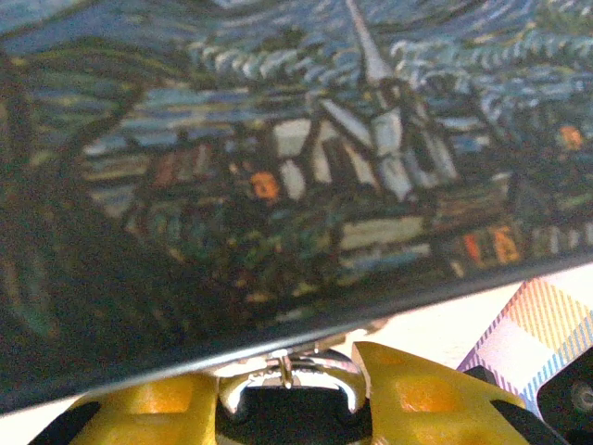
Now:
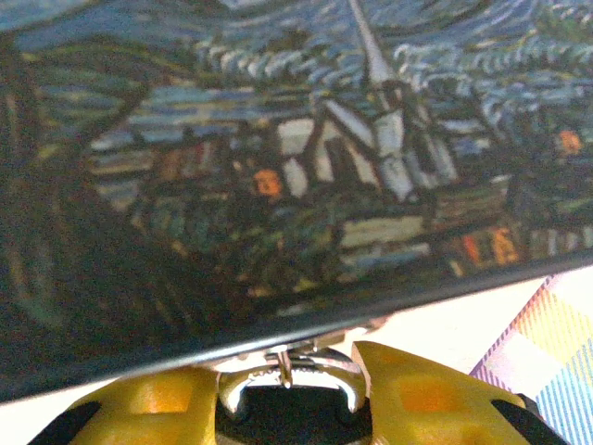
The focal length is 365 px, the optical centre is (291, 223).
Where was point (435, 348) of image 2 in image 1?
[425, 335]
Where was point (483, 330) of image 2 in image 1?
[474, 317]
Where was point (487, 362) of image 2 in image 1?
[480, 351]
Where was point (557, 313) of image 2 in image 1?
[548, 300]
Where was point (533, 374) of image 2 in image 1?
[525, 361]
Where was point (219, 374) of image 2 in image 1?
moved
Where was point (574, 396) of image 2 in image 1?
hidden
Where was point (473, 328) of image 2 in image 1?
[464, 315]
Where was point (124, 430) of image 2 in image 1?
on the gripper
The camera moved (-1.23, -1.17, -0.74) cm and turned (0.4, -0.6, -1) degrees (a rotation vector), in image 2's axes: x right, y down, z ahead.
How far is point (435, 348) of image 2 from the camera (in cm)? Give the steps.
Match in image 1: (425, 335)
Lens distortion: small
With the camera's turn undone = (425, 335) rotated by (-0.4, 0.6, 1) degrees = (428, 341)
Shift in x = 428 − 435 = -7 px, too small to triangulate
Depth ≈ 48.5 cm
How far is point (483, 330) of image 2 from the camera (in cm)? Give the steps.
Match in image 1: (474, 317)
Lens distortion: small
With the camera's turn undone = (474, 317) rotated by (-0.4, 0.6, 1) degrees = (477, 323)
Shift in y = 323 − 330 = -7 px, too small to triangulate
Depth ≈ 53.9 cm
